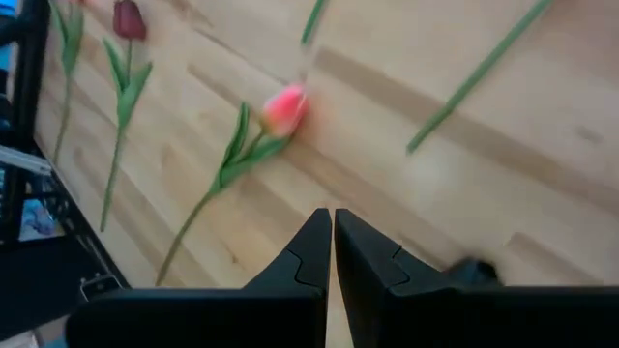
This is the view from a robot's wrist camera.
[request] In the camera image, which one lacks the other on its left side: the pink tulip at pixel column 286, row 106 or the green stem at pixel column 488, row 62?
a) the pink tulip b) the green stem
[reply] a) the pink tulip
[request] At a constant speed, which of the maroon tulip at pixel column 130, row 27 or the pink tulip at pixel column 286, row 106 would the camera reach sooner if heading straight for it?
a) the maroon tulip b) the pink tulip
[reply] b) the pink tulip
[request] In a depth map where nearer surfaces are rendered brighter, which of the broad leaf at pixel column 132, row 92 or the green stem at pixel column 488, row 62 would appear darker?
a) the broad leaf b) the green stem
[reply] a) the broad leaf
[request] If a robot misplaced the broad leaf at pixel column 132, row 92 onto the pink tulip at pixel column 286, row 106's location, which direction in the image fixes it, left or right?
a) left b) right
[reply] a) left
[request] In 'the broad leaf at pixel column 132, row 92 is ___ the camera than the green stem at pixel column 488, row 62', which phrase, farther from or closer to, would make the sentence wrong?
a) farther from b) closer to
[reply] b) closer to
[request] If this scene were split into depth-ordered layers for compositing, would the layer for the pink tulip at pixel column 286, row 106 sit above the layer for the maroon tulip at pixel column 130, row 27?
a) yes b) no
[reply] a) yes
